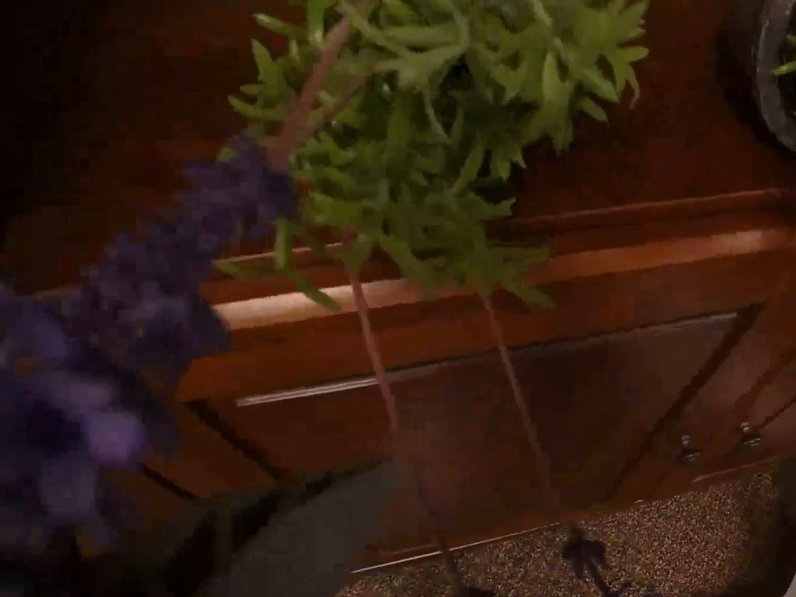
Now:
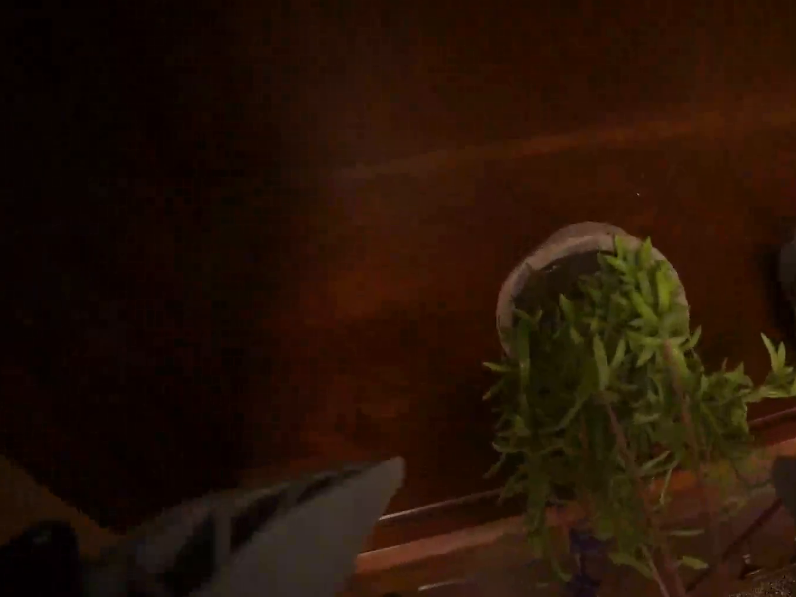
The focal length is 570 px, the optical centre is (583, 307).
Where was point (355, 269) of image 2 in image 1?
[201, 9]
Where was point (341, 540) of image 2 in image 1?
on the gripper
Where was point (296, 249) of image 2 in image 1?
out of view
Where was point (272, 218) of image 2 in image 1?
out of view
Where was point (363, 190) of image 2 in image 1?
out of view
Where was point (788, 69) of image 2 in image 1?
out of view
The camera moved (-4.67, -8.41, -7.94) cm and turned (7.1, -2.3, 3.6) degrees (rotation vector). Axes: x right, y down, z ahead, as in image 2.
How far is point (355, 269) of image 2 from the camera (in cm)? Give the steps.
Same point in image 1: (201, 9)
Lens distortion: too large to triangulate
Estimated depth ≈ 37.2 cm
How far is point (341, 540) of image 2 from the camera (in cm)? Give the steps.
Same point in image 1: it moves with the camera, so can't triangulate
Estimated depth ≈ 9.5 cm
